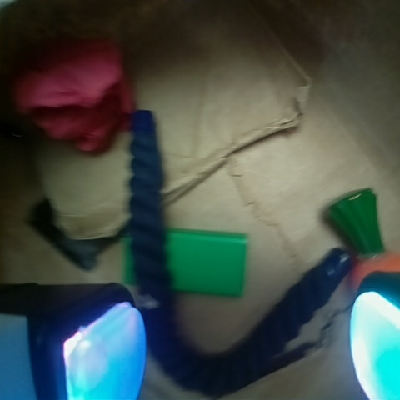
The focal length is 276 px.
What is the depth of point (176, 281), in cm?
13.9
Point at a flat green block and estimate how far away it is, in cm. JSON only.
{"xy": [205, 262], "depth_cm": 13.7}
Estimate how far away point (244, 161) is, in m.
0.152
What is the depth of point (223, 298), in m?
0.152
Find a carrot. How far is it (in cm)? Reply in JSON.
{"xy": [371, 249], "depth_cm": 12.8}
